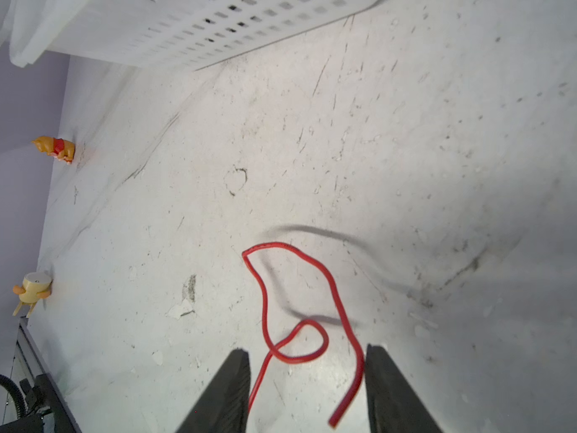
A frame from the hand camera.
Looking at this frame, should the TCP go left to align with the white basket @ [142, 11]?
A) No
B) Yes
B

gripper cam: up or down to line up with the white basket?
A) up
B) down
A

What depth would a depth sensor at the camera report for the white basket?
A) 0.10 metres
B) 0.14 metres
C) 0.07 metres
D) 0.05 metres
B

